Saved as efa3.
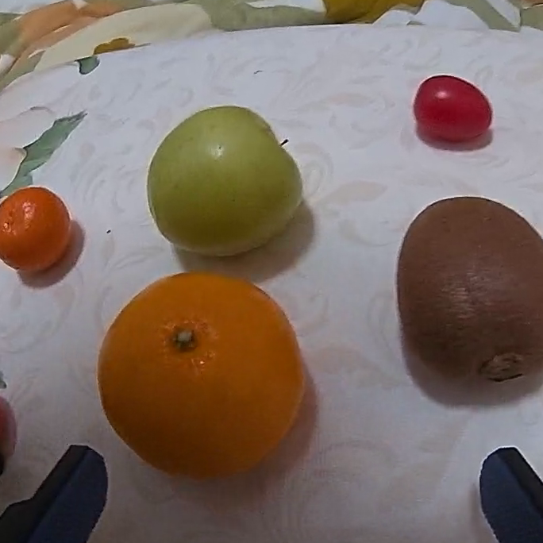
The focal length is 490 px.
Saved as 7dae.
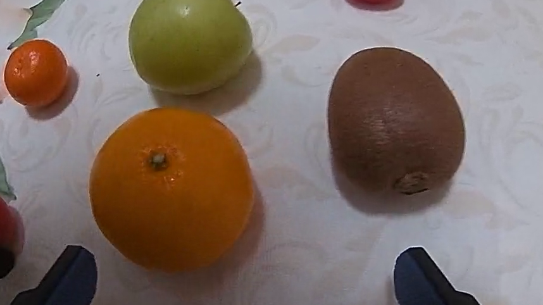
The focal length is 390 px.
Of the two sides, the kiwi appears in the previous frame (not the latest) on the right.
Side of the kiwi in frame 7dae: right.
